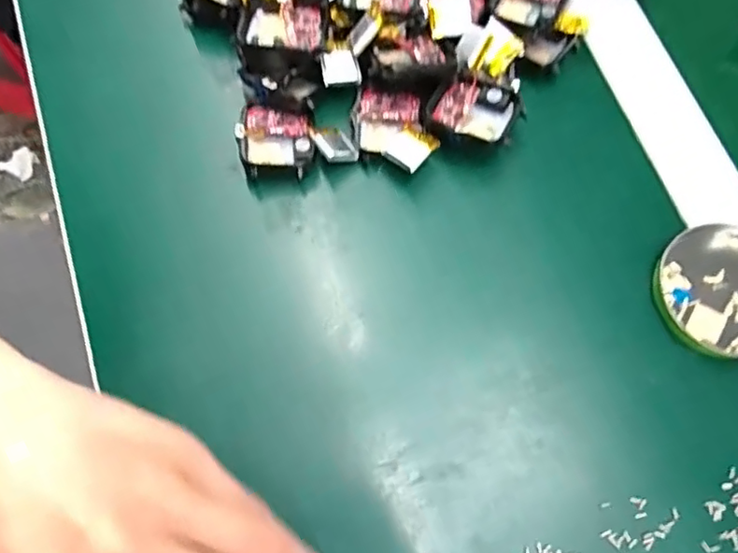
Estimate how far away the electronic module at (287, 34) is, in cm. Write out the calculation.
Edge pixels: (238, 34), (326, 34)
True span ~ 4.5 cm
Apparent span = 326 - 238 = 88 px
Focal length ~ 560 px
Depth = focal length * true span / apparent span = 560 * 4.5 / 88 = 28.6 cm
